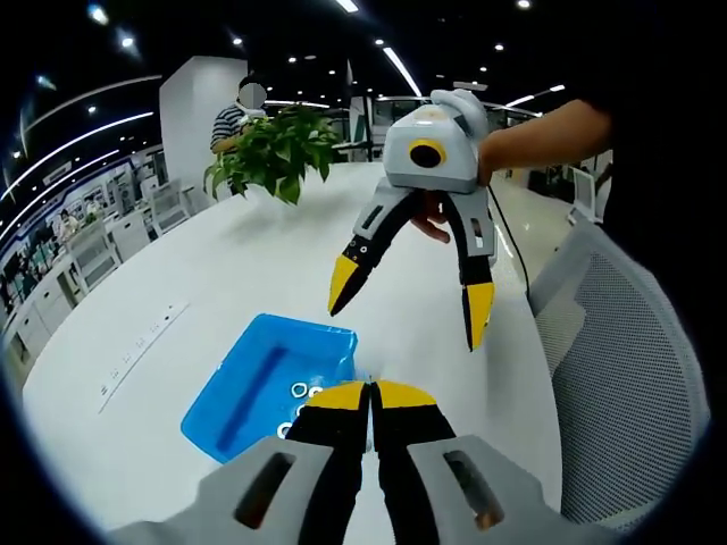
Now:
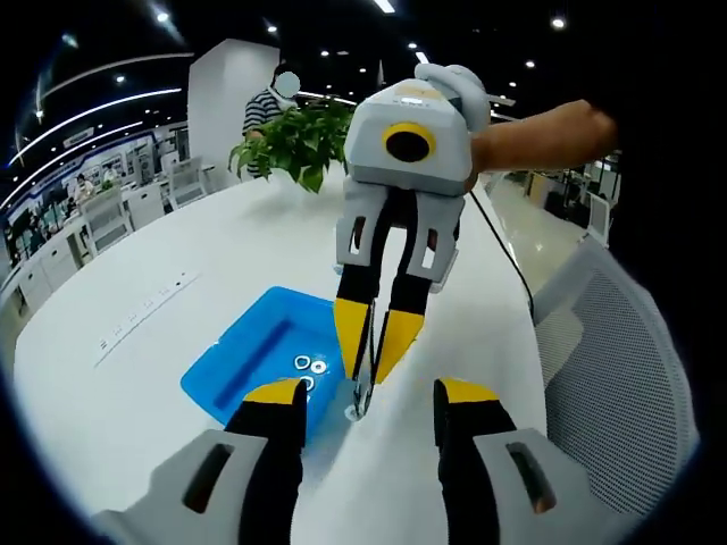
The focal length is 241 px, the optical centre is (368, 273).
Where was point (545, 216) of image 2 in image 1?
[529, 195]
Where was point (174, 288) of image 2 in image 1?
[163, 324]
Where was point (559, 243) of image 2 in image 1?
[546, 221]
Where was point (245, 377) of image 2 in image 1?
[244, 413]
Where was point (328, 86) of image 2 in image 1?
[299, 92]
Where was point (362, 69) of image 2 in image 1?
[332, 71]
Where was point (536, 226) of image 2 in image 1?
[522, 206]
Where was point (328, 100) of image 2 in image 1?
[297, 106]
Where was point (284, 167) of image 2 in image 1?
[259, 182]
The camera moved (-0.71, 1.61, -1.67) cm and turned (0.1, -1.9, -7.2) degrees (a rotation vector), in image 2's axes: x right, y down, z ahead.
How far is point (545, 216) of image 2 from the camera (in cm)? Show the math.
Same point in image 1: (529, 195)
Lens distortion: too large to triangulate
Depth by eye ~ 389.6 cm
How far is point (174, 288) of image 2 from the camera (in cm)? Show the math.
Same point in image 1: (163, 324)
Lens distortion: too large to triangulate
Depth by eye ~ 33.2 cm
